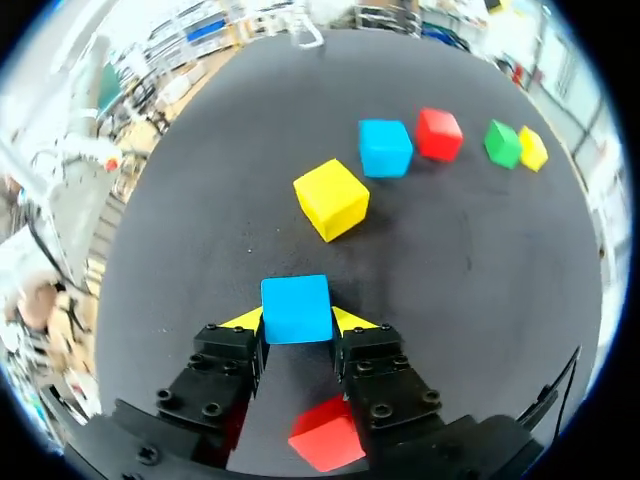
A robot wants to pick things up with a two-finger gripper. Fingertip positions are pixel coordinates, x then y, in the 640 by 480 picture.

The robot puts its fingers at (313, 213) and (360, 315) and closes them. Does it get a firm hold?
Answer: No

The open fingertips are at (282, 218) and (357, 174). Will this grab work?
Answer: Yes

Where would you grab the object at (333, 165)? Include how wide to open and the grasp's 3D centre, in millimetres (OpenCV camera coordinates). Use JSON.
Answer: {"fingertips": [[291, 228], [371, 190]], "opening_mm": 56, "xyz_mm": [17, -15, 129]}

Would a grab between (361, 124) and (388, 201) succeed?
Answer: Yes

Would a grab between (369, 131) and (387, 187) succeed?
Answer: Yes

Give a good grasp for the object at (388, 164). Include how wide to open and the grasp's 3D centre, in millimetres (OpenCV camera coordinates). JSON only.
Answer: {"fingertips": [[345, 156], [415, 156]], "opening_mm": 55, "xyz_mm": [55, -56, 140]}

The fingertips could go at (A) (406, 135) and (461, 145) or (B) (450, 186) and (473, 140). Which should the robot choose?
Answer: A

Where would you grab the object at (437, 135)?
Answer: [[408, 136], [461, 149]]

